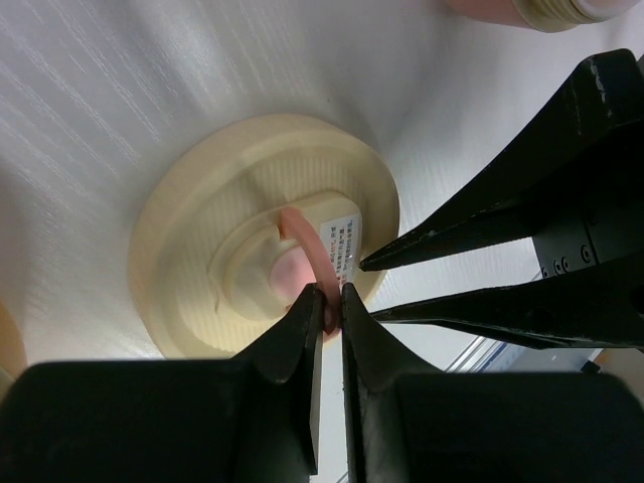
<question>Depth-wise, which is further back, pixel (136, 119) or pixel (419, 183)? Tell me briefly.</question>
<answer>Pixel (419, 183) is the farther one.</answer>
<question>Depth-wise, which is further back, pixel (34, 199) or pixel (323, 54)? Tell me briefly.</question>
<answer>Pixel (323, 54) is the farther one.</answer>
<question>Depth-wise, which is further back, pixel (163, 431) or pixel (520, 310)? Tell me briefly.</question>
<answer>Pixel (520, 310) is the farther one.</answer>
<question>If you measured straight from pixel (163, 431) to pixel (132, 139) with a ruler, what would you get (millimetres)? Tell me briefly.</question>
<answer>roughly 109 mm</answer>
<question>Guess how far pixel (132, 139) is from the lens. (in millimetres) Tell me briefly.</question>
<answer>Estimated at 119 mm.</answer>
